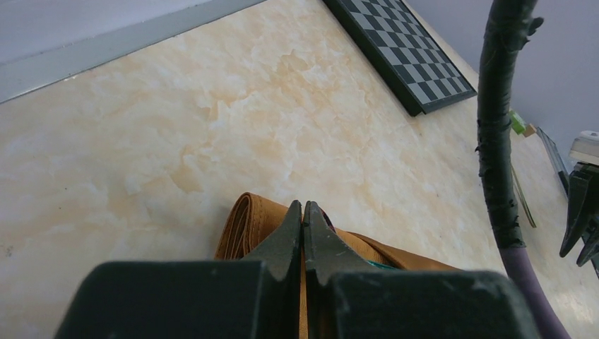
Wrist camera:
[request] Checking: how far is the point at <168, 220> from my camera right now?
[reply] ~170 mm
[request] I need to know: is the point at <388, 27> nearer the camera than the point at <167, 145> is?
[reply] No
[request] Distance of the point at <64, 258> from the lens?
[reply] ~135 mm
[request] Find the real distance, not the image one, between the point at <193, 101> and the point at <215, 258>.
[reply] ~117 mm
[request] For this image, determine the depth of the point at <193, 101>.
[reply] ~224 mm
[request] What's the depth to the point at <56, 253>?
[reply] ~135 mm
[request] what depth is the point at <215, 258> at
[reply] ~173 mm
